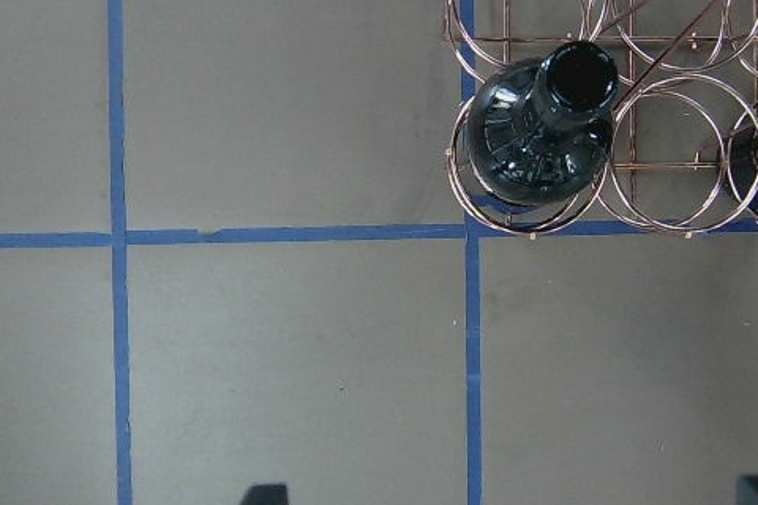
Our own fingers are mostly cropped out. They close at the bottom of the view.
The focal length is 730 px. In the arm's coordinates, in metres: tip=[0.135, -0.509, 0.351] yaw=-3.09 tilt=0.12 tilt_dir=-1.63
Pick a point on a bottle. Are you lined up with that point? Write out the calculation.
Bottle: pixel (539, 115)
Where the gripper would land: (466, 324)
Error right in the picture ~ 0.024 m
Error up in the picture ~ 0.105 m
Picture right, in the arm's axes = (cos(yaw), sin(yaw)) = (cos(-3.09), sin(-3.09)) = (-0.999, -0.052)
Picture up, in the arm's axes = (-sin(yaw), cos(yaw)) = (0.052, -0.999)
Move = error right * picture right + error up * picture up = 0.024 * (-0.999, -0.052) + 0.105 * (0.052, -0.999) = (-0.019, -0.106) m
New position = tip + move = (0.135, -0.509) + (-0.019, -0.106) = (0.116, -0.615) m
Length of the move = sqrt((-0.019)**2 + (-0.106)**2) = 0.108 m
Lined up (within 0.02 m)? 0.108 >= 0.02, so no
